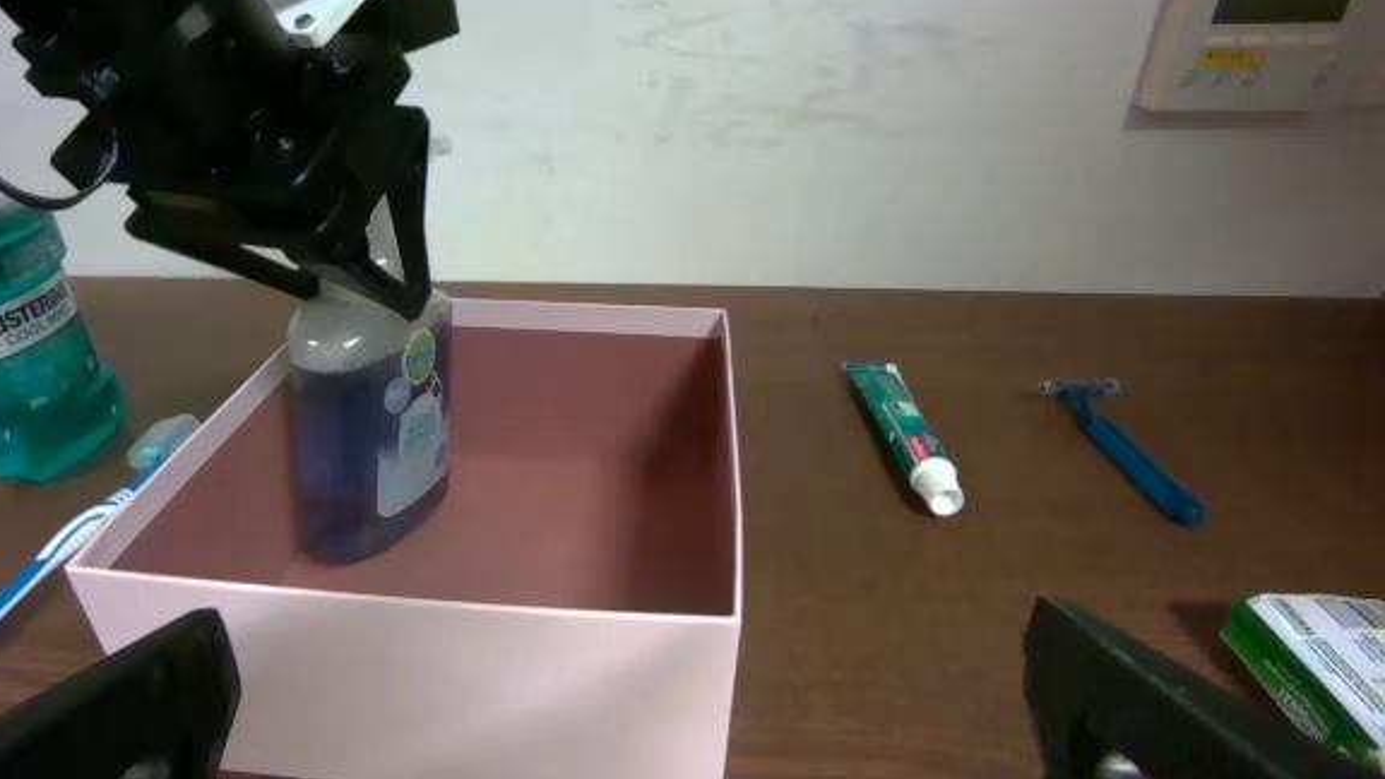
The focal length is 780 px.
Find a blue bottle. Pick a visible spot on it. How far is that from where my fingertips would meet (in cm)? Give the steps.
Where the fingertips would meet: pixel (607, 651), depth ~ 9.5 cm
Blue bottle: pixel (371, 443), depth ~ 32.1 cm
Forward = object depth - fingertip depth = 32.1 - 9.5 = 22.6 cm
Right of the fingertips ~ -9.8 cm
Down from the fingertips ~ -0.3 cm
Distance = sqrt(forward**2 + right**2 + down**2) = sqrt(22.6**2 + (-9.8)**2 + (-0.3)**2) = 24.6 cm
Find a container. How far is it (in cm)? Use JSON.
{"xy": [426, 659], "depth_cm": 22.0}
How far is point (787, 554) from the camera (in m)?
0.358
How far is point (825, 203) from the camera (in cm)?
59.1
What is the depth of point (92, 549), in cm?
22.8
